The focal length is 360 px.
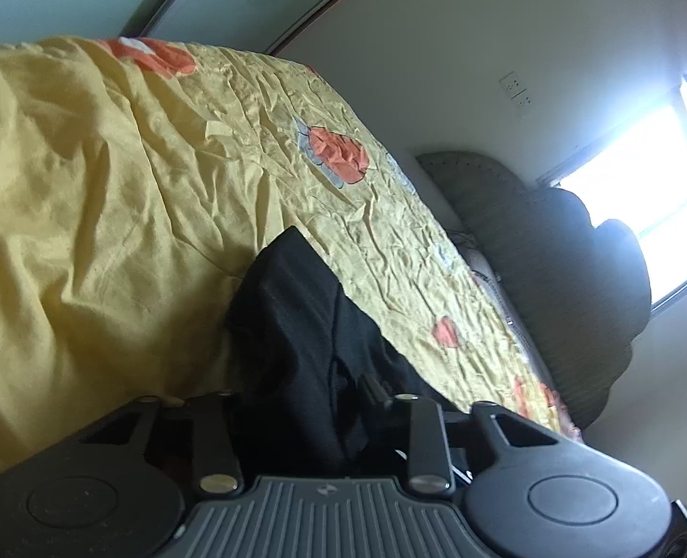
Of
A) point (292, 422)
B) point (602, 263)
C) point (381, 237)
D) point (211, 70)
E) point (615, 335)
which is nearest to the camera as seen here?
point (292, 422)

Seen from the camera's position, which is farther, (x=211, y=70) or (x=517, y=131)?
(x=517, y=131)

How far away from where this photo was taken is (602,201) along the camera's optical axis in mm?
1358

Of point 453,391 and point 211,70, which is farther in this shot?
point 453,391

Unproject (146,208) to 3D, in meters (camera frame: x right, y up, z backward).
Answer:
(-0.090, 0.033, -0.146)

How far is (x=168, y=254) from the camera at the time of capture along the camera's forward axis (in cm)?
14.8

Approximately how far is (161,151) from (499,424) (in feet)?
0.67

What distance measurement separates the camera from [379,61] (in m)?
1.25

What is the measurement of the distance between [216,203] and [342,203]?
0.592 feet

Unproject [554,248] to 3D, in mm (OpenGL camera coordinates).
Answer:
(975, 149, -1453)

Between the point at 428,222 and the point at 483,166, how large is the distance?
2.792 feet

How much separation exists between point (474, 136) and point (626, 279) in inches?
43.07

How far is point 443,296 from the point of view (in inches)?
20.05

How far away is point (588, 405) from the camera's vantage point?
6.091 ft

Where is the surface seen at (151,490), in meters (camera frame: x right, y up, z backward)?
(-0.036, -0.040, -0.052)

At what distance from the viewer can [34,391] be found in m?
0.07

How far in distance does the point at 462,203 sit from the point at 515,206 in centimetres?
24.2

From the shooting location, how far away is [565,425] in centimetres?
125.5

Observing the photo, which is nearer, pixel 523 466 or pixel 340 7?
pixel 523 466

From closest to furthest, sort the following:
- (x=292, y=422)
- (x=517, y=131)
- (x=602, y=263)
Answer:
(x=292, y=422) < (x=517, y=131) < (x=602, y=263)

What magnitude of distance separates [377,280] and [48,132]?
0.948 ft

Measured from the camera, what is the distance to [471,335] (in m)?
0.54

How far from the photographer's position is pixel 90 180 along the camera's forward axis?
0.12m
